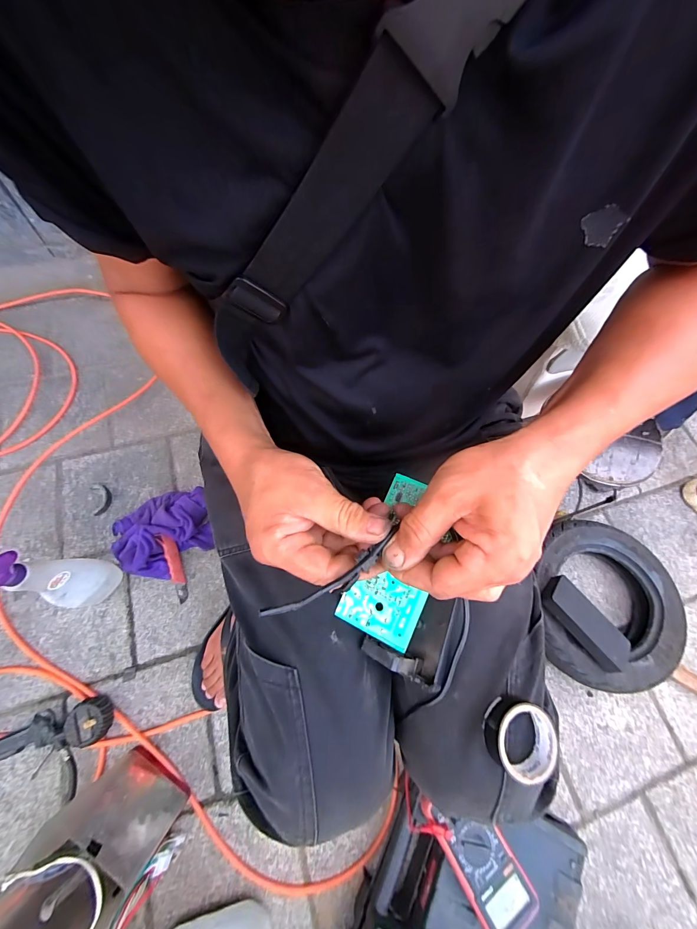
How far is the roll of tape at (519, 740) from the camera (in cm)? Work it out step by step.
Edges: (521, 700), (521, 785)
Real span across the view ≈ 6.3 cm
Span in pixels = 785 − 700 = 85 px
Focal length ≈ 330 px
Depth = focal length × real span / span in pixels = 330 × 6.3 / 85 = 24.5 cm
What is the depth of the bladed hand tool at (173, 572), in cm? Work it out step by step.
Edges: (161, 534), (184, 603)
Real span across the view ≈ 15.7 cm
Span in pixels = √((184 − 161)² + (603 − 534)²) = 73 px
Depth = focal length × real span / span in pixels = 330 × 15.7 / 73 = 71.0 cm
